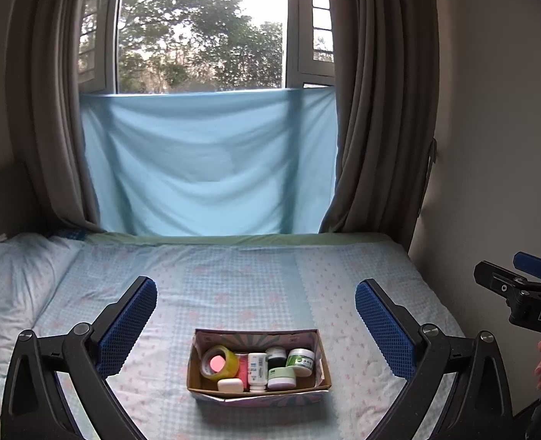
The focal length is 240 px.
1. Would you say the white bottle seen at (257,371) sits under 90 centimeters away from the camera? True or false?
true
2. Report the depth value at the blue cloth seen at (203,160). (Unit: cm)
104.3 centimeters
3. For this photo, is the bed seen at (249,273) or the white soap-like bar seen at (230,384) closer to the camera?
the white soap-like bar
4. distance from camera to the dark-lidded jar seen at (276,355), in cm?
52.1 centimeters
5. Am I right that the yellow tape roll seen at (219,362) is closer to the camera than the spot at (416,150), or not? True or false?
true
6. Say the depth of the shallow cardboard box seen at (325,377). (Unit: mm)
436 millimeters
